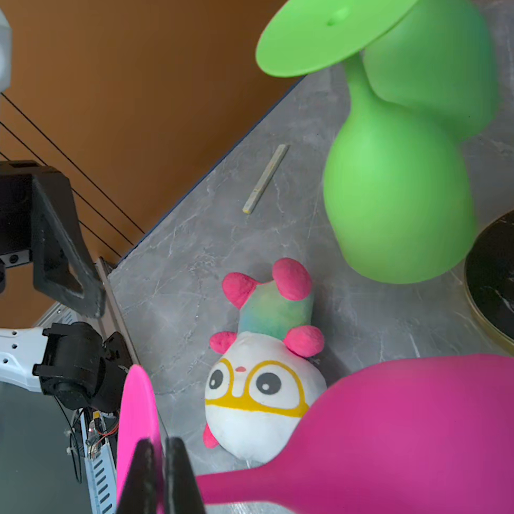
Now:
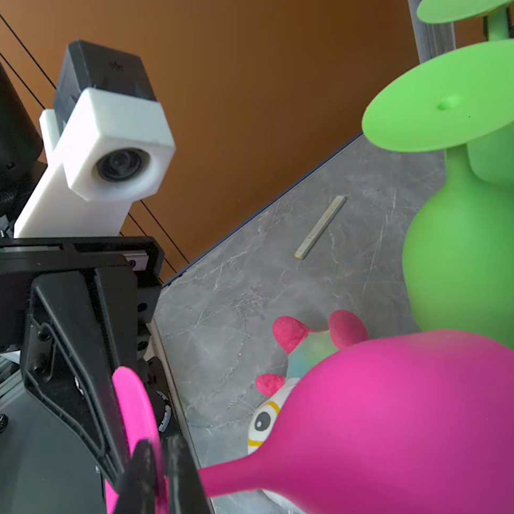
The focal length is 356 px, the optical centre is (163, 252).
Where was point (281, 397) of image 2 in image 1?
[234, 354]
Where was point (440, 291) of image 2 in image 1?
[358, 223]
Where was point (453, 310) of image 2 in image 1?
[372, 241]
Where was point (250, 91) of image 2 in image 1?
[183, 45]
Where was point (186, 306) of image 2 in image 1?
[143, 277]
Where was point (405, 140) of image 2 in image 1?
[295, 63]
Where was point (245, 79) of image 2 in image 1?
[175, 32]
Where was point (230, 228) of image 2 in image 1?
[181, 192]
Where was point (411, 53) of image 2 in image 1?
out of view
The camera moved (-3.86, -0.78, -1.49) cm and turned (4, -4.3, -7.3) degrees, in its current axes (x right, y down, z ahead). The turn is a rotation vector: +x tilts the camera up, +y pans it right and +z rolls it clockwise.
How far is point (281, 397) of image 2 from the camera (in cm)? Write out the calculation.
In image 1: (234, 354)
Lens distortion: small, but non-square pixels can throw off triangulation
Depth by eye: about 37.3 cm
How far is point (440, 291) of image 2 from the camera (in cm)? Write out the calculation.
In image 1: (358, 223)
Lens distortion: small
With the camera's turn undone = (358, 223) rotated by (-4, 4.3, 7.3) degrees = (395, 275)
Shift in x = 395 - 440 = -45 px
Pixels from centre = 395 - 163 = 232 px
Depth = (focal length * move right - pixels from centre * move ahead) / shift = (356 * (-3.86) - 232 * (-1.49)) / (-45) = (-1374.16 - (-345.68)) / (-45) = -1028.48 / (-45) = 22.9 cm
